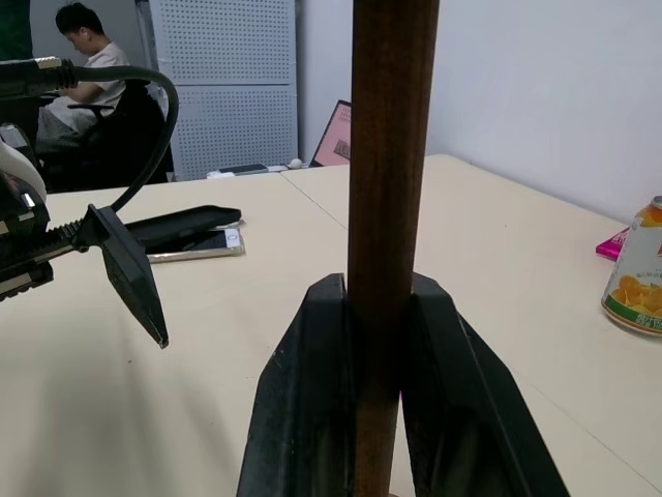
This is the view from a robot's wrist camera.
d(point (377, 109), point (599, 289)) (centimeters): 43.5
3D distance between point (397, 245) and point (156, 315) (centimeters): 11.5
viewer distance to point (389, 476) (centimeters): 9.3
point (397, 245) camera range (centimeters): 7.2
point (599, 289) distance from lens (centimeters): 40.5
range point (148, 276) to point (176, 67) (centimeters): 120.6
